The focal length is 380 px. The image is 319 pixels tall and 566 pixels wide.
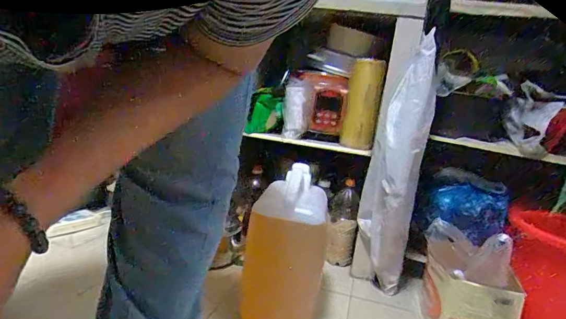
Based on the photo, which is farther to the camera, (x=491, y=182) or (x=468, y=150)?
(x=468, y=150)

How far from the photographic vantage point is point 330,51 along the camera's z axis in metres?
1.178

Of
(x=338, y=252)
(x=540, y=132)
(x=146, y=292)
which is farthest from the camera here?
(x=338, y=252)

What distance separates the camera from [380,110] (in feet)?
3.559

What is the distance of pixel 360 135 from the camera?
1132mm

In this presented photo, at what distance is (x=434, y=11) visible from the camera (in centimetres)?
102.5

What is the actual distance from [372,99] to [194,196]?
812 millimetres

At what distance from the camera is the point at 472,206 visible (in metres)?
1.012

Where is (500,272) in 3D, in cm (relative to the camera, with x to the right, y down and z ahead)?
(45.8, 23.7, 80.9)

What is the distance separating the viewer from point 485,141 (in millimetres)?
1054

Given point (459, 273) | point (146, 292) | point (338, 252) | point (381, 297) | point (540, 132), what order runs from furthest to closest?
1. point (338, 252)
2. point (381, 297)
3. point (540, 132)
4. point (459, 273)
5. point (146, 292)

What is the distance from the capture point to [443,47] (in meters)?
1.266

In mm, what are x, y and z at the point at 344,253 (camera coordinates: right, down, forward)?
(191, 290, 1187)

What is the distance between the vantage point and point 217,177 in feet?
1.392

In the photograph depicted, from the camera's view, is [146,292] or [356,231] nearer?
[146,292]

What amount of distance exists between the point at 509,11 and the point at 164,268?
4.004ft

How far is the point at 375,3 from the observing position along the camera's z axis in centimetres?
117.5

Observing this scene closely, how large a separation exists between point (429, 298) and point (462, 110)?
58.3cm

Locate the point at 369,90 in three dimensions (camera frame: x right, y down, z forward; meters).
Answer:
(0.255, -0.204, 1.133)

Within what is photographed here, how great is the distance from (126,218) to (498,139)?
3.202ft

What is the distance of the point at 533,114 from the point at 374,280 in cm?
61.8

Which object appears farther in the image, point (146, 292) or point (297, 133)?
point (297, 133)

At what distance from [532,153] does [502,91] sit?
0.208 m
